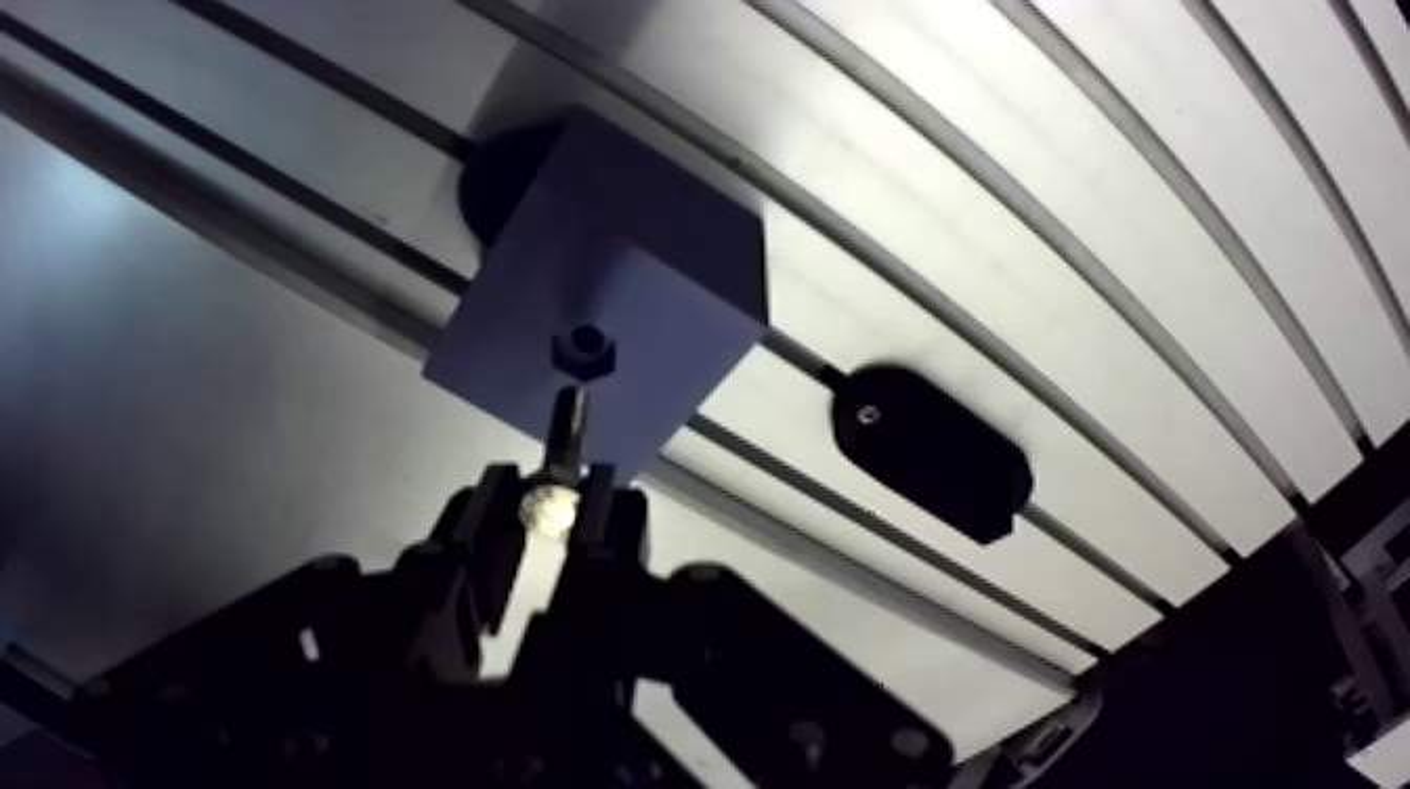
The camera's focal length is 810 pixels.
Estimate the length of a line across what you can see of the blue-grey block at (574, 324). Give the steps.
True span: about 9.6 cm
Edge pixels: (519, 426), (665, 159)
Span in pixels = sqrt((665 - 519)^2 + (426 - 159)^2) = 304 px
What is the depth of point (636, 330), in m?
0.22
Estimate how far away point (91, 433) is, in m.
0.34
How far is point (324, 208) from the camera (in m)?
0.28
